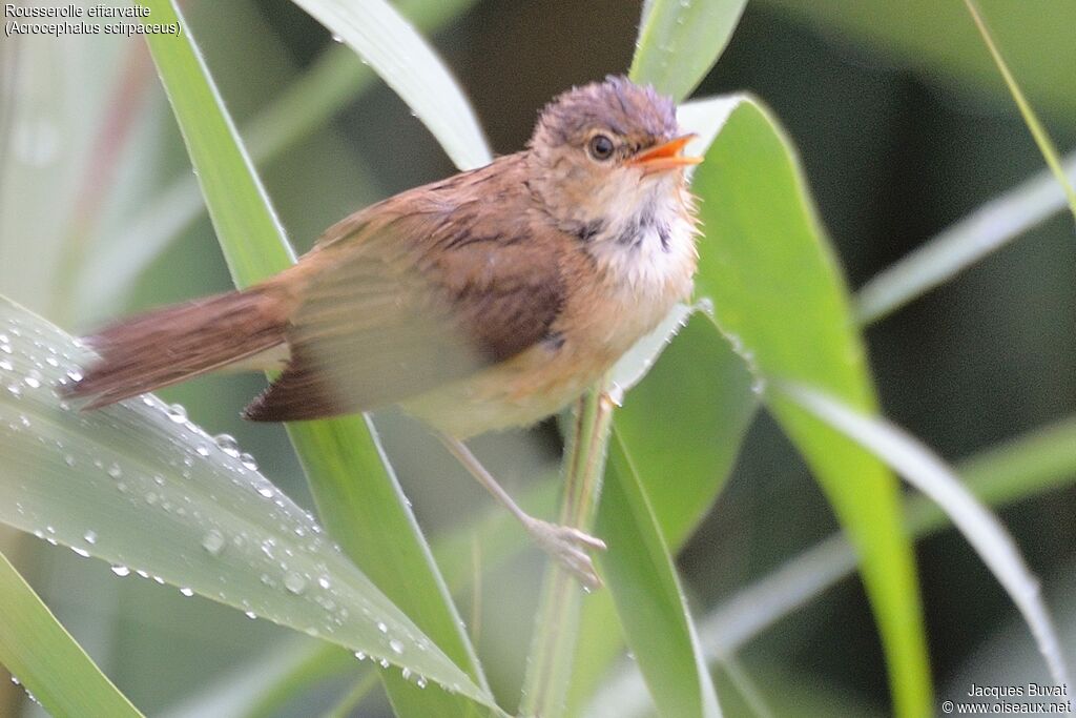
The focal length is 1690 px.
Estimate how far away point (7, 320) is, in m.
0.25
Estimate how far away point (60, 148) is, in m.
0.30
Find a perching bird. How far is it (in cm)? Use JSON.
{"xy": [458, 292], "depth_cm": 31.4}
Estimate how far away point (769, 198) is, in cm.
29.3
